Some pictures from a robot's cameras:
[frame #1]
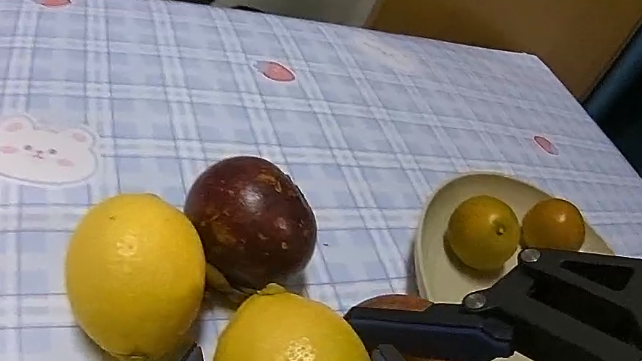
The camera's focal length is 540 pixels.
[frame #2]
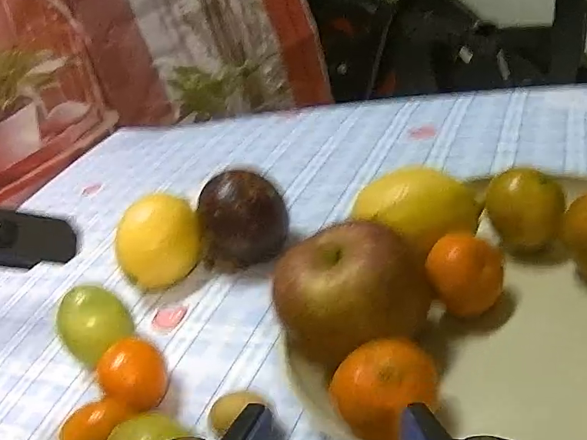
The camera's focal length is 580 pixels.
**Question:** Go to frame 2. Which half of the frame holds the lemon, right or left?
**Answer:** Right.

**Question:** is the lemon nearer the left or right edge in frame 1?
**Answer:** Left.

